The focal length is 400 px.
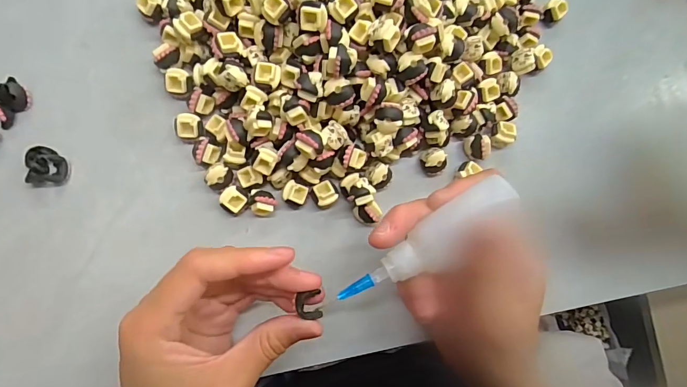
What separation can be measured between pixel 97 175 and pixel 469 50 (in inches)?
9.53

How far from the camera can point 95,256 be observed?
23.6cm

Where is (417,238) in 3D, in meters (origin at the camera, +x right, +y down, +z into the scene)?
(0.034, 0.021, 0.182)

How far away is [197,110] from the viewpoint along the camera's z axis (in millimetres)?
239

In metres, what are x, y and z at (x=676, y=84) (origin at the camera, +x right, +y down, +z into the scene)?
(0.245, -0.080, 0.294)

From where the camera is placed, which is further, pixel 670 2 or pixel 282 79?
pixel 670 2

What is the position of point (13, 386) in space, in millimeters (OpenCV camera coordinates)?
(-183, 107, 220)

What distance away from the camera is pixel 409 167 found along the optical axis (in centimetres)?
26.7

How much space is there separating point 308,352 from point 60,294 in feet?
0.489

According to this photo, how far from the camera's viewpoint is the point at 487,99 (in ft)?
0.864

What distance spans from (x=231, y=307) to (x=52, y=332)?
10.6cm

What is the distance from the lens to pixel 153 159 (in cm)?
24.5

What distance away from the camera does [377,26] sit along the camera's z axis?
0.700 feet

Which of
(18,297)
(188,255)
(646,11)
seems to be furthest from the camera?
(646,11)

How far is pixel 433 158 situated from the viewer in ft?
0.831

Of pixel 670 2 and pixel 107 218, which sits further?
pixel 670 2

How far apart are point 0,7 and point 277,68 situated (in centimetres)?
17.3

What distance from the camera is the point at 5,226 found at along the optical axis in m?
0.231

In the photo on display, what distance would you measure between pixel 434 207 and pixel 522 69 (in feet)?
0.454

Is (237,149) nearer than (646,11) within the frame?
Yes

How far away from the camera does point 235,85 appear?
0.225 m

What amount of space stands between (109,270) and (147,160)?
0.069 meters

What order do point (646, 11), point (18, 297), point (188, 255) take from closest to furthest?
point (188, 255)
point (18, 297)
point (646, 11)
